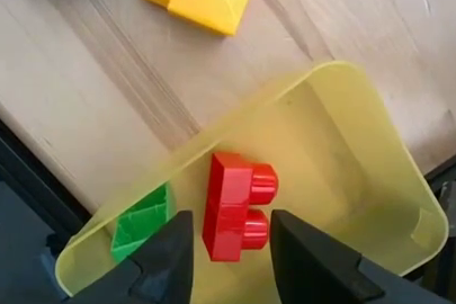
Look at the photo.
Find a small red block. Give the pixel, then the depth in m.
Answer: (x=235, y=206), 0.218 meters
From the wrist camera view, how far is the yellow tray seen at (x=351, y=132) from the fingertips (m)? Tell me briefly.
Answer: The gap is 0.151 meters.
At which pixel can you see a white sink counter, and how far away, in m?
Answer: No white sink counter in view, so I can't say.
